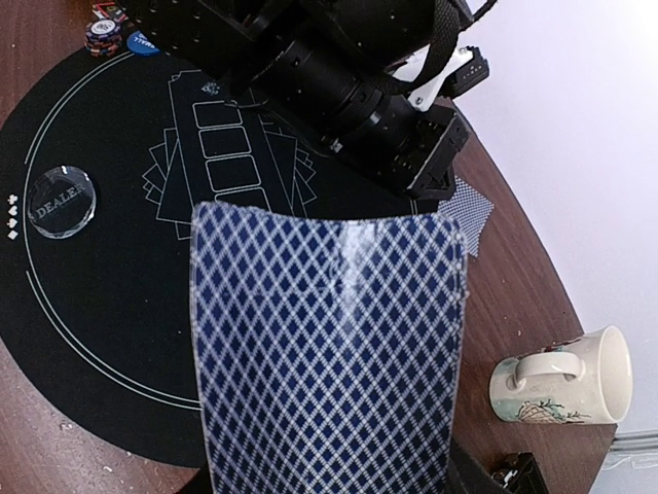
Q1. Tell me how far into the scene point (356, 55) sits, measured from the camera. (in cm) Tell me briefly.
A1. The camera sees point (356, 55) at a depth of 15.0 centimetres.

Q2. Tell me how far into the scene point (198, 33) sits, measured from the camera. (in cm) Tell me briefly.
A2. The camera sees point (198, 33) at a depth of 13.8 centimetres.

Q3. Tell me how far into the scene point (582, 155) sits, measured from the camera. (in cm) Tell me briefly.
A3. The camera sees point (582, 155) at a depth of 39.2 centimetres.

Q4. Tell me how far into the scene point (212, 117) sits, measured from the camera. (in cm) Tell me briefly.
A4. The camera sees point (212, 117) at a depth of 31.1 centimetres.

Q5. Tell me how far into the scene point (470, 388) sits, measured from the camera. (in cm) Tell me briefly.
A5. The camera sees point (470, 388) at a depth of 32.4 centimetres.

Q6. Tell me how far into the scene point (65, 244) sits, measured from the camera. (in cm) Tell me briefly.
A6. The camera sees point (65, 244) at a depth of 21.5 centimetres.

